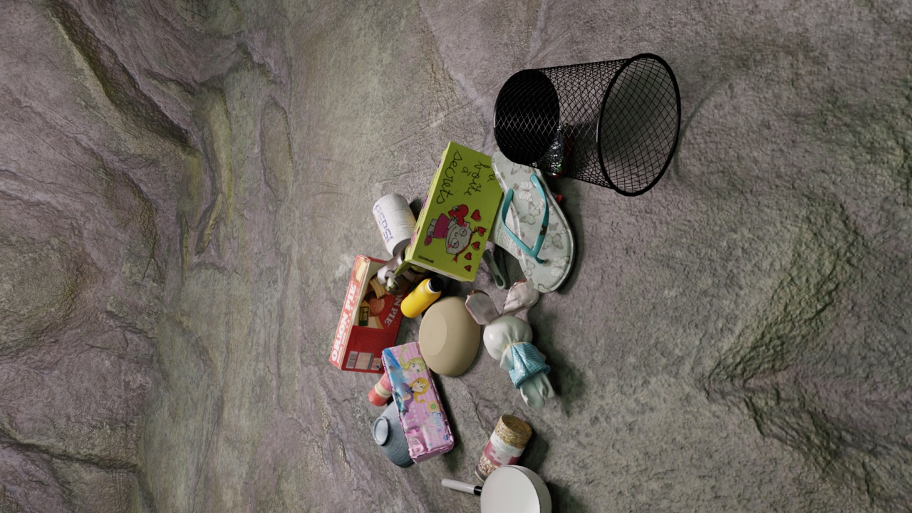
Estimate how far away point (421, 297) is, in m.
1.238
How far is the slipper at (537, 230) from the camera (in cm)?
105.2
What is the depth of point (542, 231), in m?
1.099
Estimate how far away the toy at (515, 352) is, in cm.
104.8
